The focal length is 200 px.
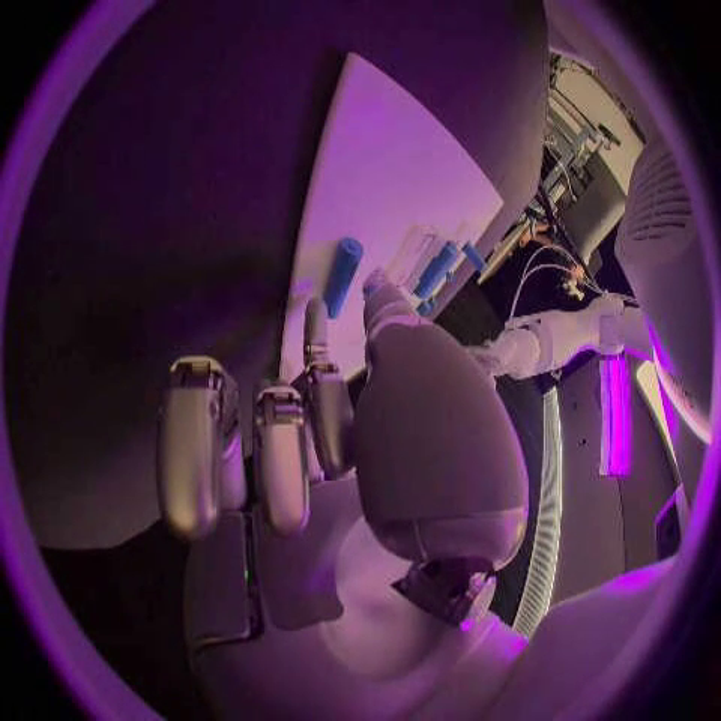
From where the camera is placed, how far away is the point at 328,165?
2.84 inches

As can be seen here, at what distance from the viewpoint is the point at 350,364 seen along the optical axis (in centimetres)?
33.5

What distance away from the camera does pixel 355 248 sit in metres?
0.11

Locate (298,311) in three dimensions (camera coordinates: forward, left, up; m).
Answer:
(0.137, 0.040, 0.027)

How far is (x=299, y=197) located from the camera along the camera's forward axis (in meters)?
0.08

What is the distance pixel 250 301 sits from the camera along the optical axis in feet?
0.34

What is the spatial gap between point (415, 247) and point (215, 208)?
159 millimetres

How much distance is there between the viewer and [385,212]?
0.391 ft

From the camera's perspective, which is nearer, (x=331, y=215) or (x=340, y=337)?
(x=331, y=215)

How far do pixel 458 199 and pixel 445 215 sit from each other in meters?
0.02

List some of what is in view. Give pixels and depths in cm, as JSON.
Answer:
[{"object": "cylinder", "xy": [343, 272], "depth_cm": 12.1}]

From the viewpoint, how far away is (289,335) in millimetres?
152

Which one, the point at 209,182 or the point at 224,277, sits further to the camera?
the point at 224,277

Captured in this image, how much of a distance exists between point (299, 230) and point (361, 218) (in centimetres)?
3.9

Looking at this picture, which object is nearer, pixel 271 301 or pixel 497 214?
pixel 271 301

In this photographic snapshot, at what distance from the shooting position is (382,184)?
0.322ft

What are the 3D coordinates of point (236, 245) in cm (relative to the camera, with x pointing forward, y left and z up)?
(7.6, 5.3, 4.1)

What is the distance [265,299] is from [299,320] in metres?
0.04
